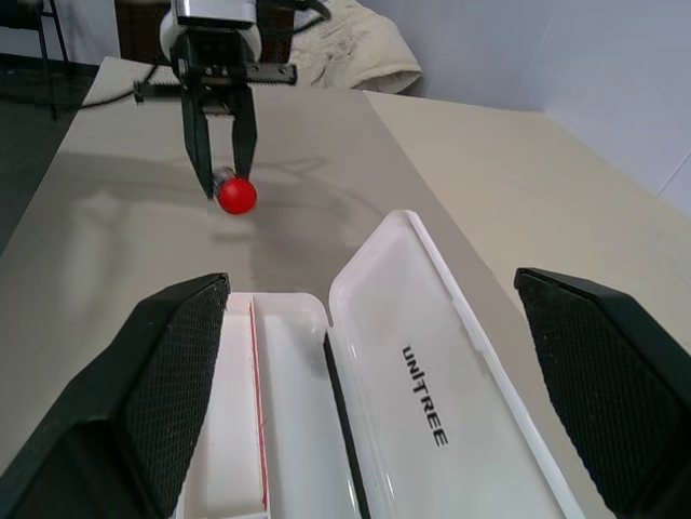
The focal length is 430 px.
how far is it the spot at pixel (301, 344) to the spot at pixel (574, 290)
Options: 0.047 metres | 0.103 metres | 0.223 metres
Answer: 0.223 metres
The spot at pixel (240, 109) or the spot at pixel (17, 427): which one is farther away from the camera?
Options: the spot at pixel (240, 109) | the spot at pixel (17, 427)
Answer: the spot at pixel (240, 109)
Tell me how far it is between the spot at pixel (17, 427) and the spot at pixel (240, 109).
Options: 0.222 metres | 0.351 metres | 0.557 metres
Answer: 0.222 metres
